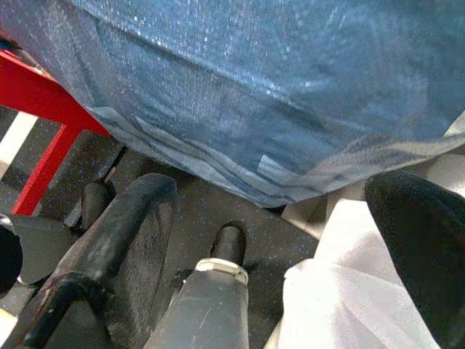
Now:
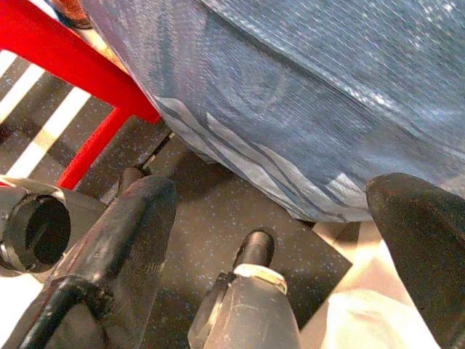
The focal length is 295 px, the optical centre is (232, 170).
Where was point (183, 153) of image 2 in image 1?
[142, 161]
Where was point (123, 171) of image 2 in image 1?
[85, 187]
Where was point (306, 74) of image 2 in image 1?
[193, 65]
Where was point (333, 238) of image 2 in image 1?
[305, 222]
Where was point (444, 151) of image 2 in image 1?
[327, 120]
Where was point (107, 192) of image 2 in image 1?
[71, 211]
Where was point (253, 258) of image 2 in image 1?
[226, 253]
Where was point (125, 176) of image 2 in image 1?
[87, 192]
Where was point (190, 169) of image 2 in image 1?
hidden
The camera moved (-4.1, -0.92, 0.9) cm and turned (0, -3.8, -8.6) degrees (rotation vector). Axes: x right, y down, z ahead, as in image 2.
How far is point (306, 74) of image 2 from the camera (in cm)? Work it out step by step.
Match in image 1: (193, 65)
Lens distortion: small
Without the rotation = (193, 65) rotated by (0, 3.8, 8.6) degrees = (229, 62)
Shift in x = 229 - 306 = -77 px
Pixels from centre = 229 - 232 = -3 px
Depth = (focal length * move right - pixels from centre * move ahead) / shift = (295 * (-4.1) - (-3) * 0.9) / (-77) = (-1209.5 - (-2.7)) / (-77) = -1206.8 / (-77) = 15.7 cm
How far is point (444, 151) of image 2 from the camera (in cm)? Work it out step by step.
Match in image 1: (327, 120)
Lens distortion: small
Without the rotation = (327, 120) rotated by (0, 3.8, 8.6) degrees = (356, 135)
Shift in x = 356 - 444 = -88 px
Pixels from centre = 356 - 232 = 124 px
Depth = (focal length * move right - pixels from centre * move ahead) / shift = (295 * (-4.1) - 124 * 0.9) / (-88) = (-1209.5 - 111.6) / (-88) = -1321.1 / (-88) = 15.0 cm
